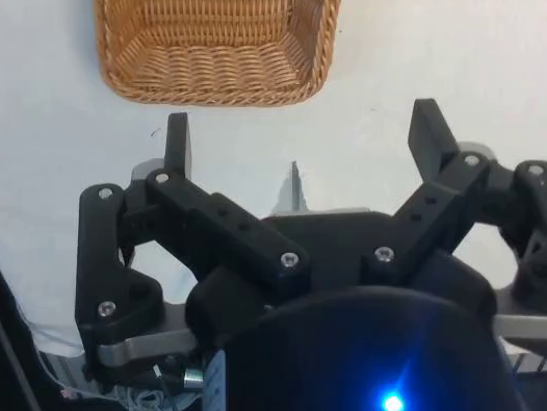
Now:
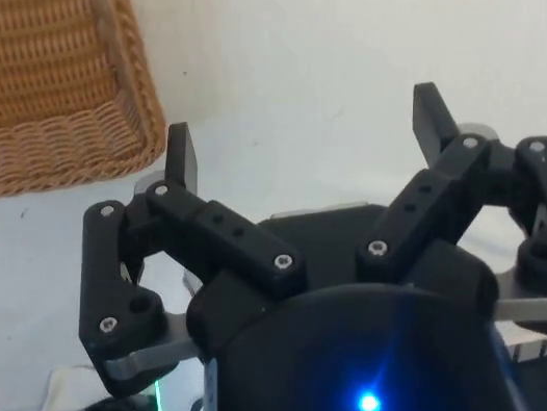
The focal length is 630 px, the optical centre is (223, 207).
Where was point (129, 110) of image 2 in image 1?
[294, 51]
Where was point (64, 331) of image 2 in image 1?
[141, 255]
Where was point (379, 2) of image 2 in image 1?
[518, 4]
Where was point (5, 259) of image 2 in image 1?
[121, 173]
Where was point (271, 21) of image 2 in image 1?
[428, 0]
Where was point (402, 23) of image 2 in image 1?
[530, 27]
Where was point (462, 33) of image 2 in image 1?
out of view
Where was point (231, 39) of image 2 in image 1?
[389, 8]
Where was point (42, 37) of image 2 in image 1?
out of view
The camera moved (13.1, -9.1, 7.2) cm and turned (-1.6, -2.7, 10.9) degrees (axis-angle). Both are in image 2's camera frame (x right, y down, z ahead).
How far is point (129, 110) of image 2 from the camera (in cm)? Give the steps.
Match in image 1: (294, 51)
Lens distortion: small
Corrected for the turn = (294, 51) rotated by (1.6, 2.7, -10.9) degrees = (292, 18)
Shift in x = 292 - 129 = 163 px
Pixels from centre = 292 - 223 = 69 px
Depth = (focal length * move right - pixels from centre * move ahead) / shift = (630 * 13.1 - 69 * 7.2) / 163 = (8253 - 496.8) / 163 = 7756.2 / 163 = 47.6 cm
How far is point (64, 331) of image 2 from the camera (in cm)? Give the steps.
Match in image 1: (141, 255)
Lens distortion: small
Corrected for the turn = (141, 255) rotated by (1.6, 2.7, -10.9) degrees = (180, 249)
Shift in x = 180 - 64 = 116 px
Pixels from centre = 180 - 223 = -43 px
Depth = (focal length * move right - pixels from centre * move ahead) / shift = (630 * 13.1 - (-43) * 7.2) / 116 = (8253 - (-309.6)) / 116 = 8562.6 / 116 = 73.8 cm
